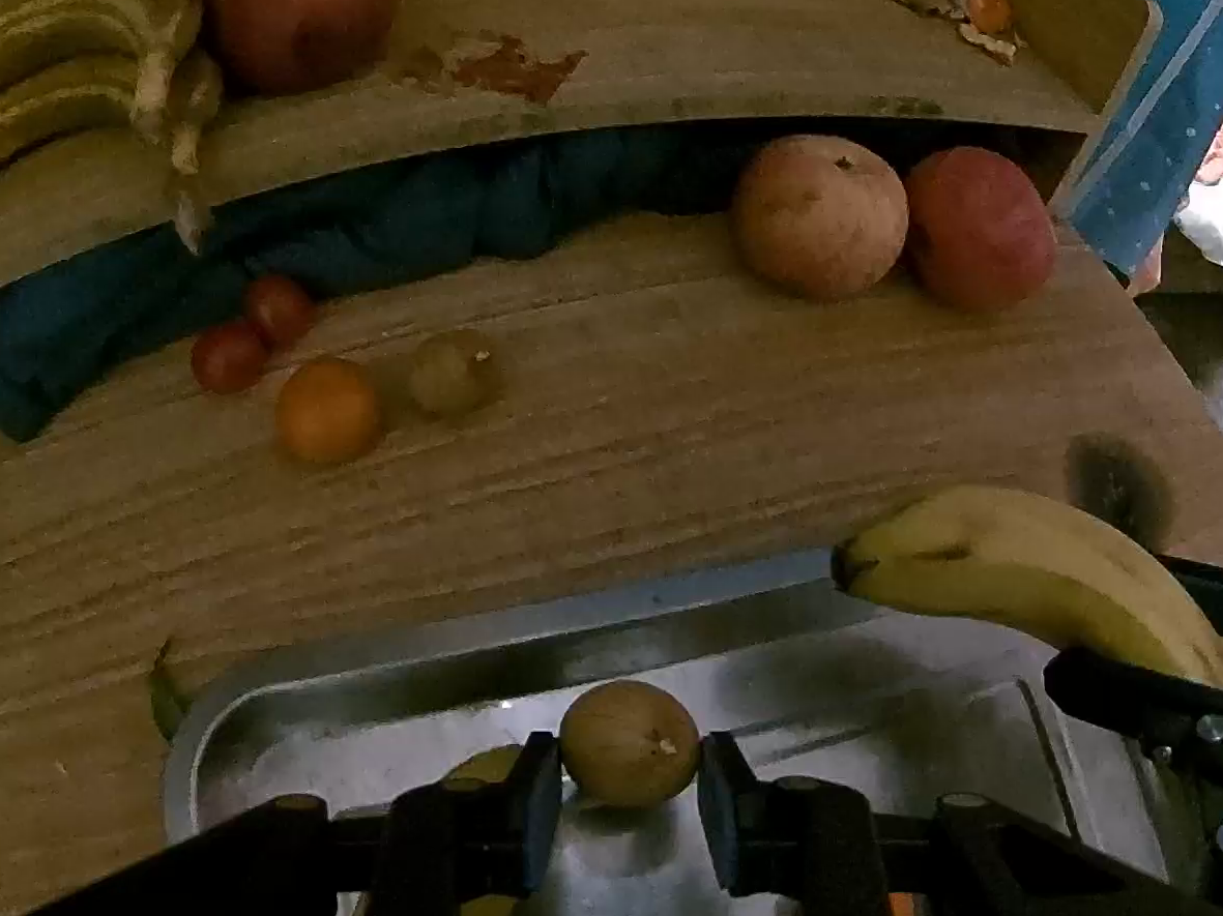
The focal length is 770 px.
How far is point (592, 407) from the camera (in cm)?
24.7
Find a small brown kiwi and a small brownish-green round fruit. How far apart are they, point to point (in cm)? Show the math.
Small brown kiwi: at (453, 365), depth ≈ 22.1 cm
Small brownish-green round fruit: at (624, 735), depth ≈ 14.8 cm
Offset across the image ≈ 10.7 cm
Depth offset = 22.1 - 14.8 = 7.3 cm
Total distance = sqrt(offset across the image^2 + depth offset^2) = sqrt(10.7^2 + 7.3^2) = 13.0 cm
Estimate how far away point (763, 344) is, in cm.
26.6
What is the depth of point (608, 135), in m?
0.238
